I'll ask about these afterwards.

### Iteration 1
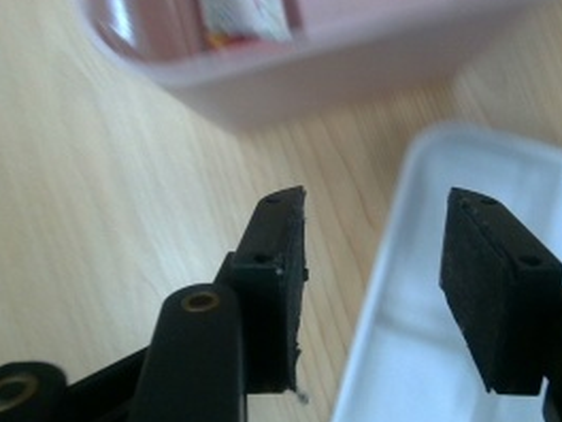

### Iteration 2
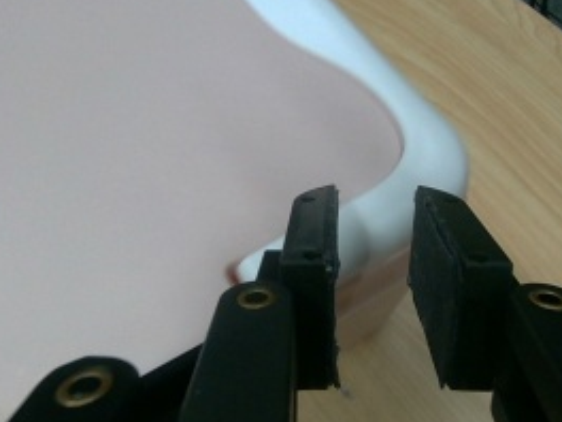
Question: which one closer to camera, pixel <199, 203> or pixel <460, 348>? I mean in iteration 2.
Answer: Pixel <460, 348>

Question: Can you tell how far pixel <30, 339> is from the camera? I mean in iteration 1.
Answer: 266 millimetres

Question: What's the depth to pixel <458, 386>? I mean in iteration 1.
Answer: 250 millimetres

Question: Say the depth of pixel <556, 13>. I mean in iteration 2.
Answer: 1192 millimetres

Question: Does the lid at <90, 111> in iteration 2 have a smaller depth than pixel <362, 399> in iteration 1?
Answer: Yep

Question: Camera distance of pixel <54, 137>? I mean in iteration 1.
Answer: 265 millimetres

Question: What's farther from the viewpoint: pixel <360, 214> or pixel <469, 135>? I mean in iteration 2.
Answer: Pixel <469, 135>

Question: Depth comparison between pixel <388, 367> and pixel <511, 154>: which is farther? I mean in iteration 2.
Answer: Pixel <511, 154>

